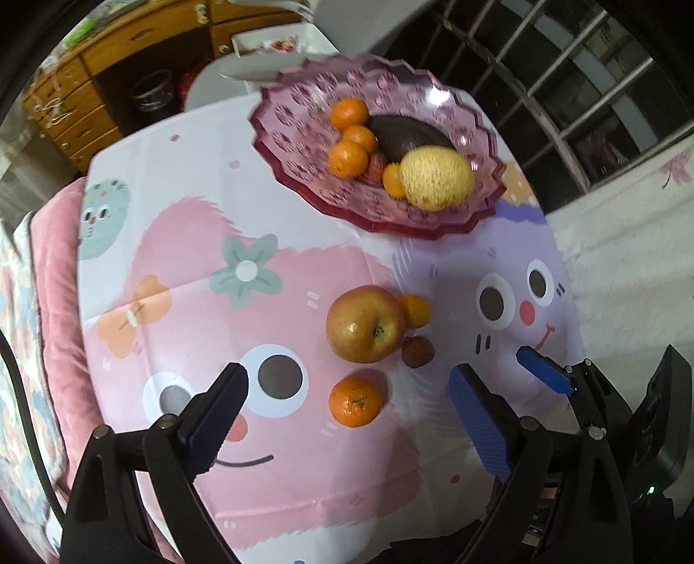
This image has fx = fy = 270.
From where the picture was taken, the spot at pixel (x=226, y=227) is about 243 mm away.
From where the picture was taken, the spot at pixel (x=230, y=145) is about 260 mm away.
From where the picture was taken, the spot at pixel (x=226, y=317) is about 229 mm away.
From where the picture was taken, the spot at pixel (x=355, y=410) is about 199 mm away.
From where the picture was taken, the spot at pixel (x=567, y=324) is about 300 mm away.
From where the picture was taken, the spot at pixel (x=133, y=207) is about 226 mm away.
